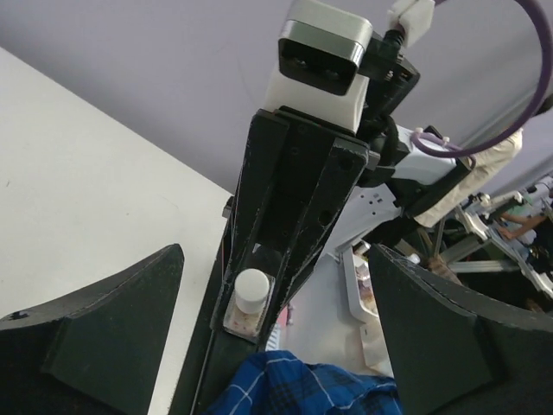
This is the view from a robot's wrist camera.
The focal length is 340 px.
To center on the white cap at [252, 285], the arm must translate left.
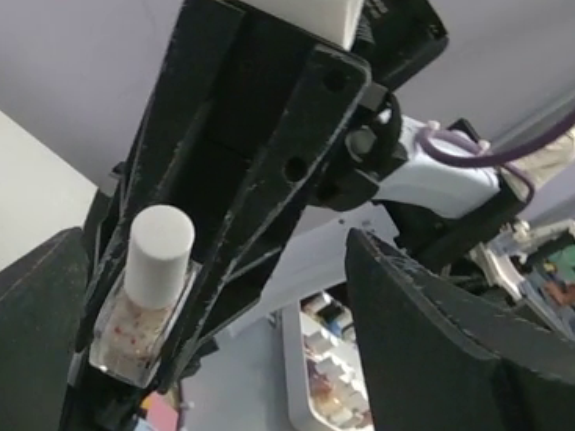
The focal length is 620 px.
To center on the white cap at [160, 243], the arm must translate left.
